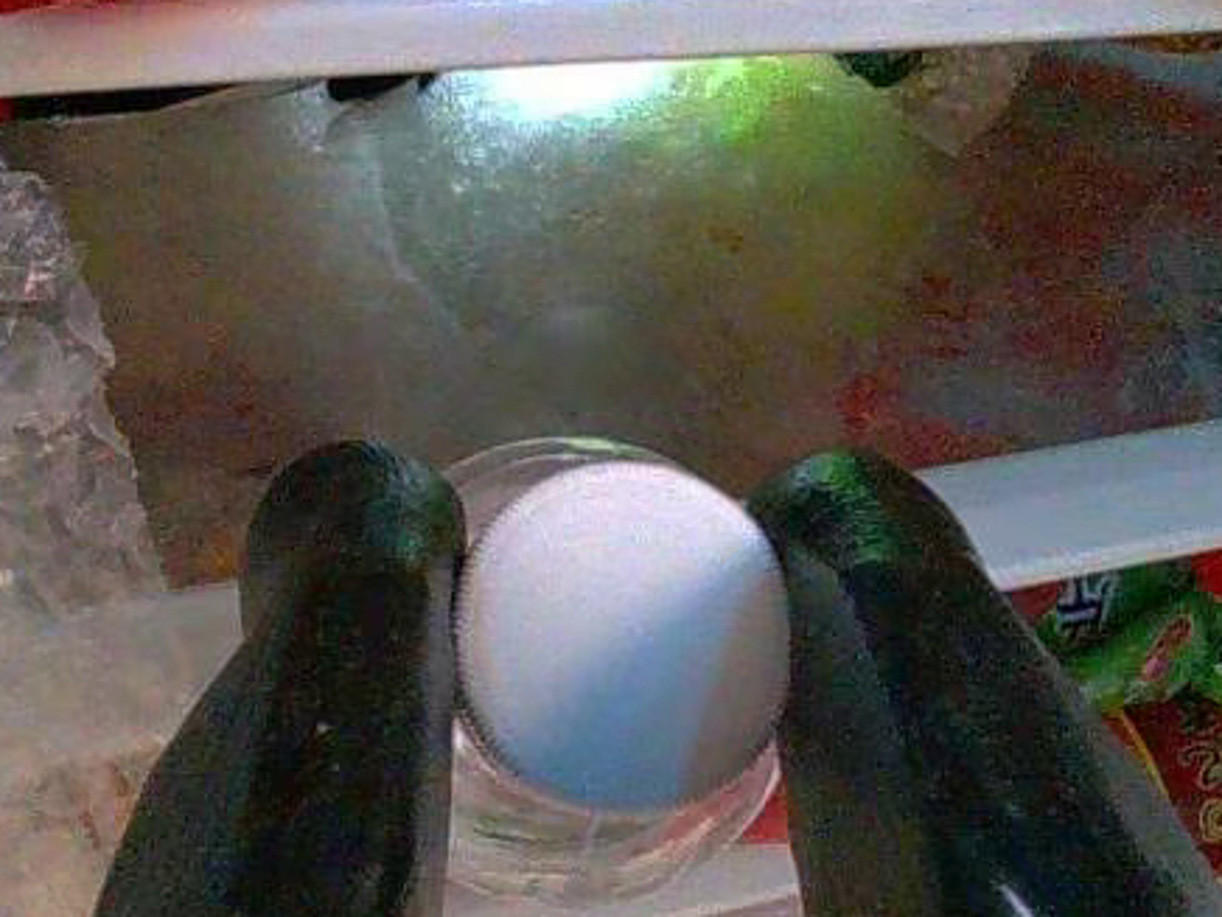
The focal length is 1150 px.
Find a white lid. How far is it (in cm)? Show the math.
Location: (620, 604)
Endpoints: (623, 464), (623, 809)
Span in pixels = 809 - 464 = 345 px
True span ≈ 2.6 cm
Depth = focal length × true span / span in pixels = 1150 × 2.6 / 345 = 8.7 cm
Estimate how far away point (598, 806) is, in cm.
8.4
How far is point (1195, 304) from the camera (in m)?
0.411
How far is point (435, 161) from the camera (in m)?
0.419
